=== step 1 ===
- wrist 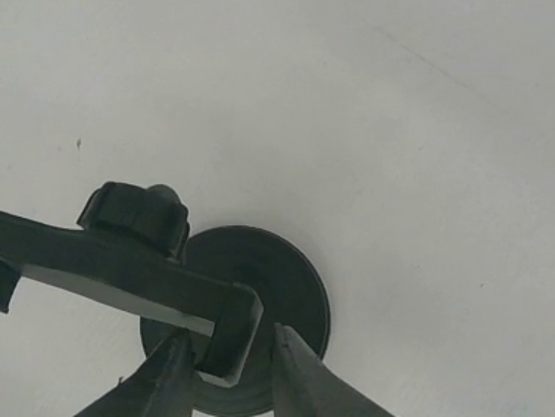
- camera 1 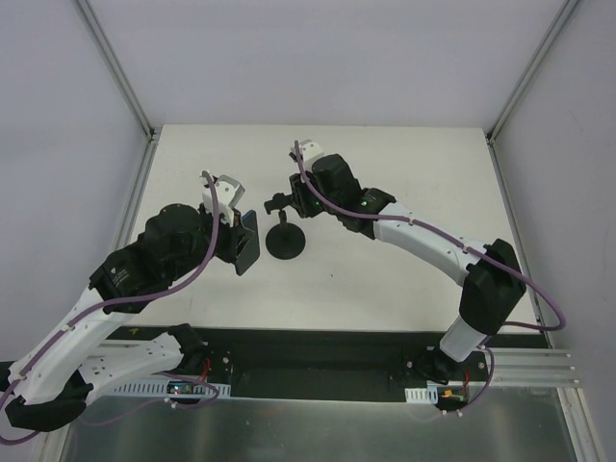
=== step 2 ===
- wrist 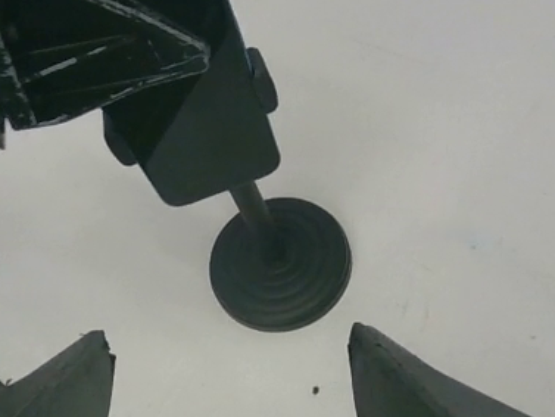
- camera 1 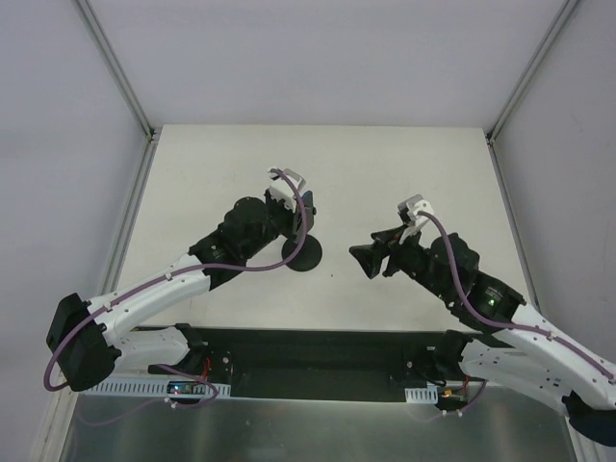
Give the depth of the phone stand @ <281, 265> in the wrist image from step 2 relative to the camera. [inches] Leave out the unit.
17.2

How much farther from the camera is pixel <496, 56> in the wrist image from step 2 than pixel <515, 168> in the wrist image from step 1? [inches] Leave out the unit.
7.1

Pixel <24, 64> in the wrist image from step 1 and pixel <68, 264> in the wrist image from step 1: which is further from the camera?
pixel <24, 64> in the wrist image from step 1

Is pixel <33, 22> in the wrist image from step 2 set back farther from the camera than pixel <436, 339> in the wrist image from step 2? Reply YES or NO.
NO

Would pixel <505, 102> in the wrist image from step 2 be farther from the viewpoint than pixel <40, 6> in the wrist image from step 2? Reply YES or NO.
YES

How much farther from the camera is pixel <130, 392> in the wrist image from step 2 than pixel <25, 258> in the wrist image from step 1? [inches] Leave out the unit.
11.0

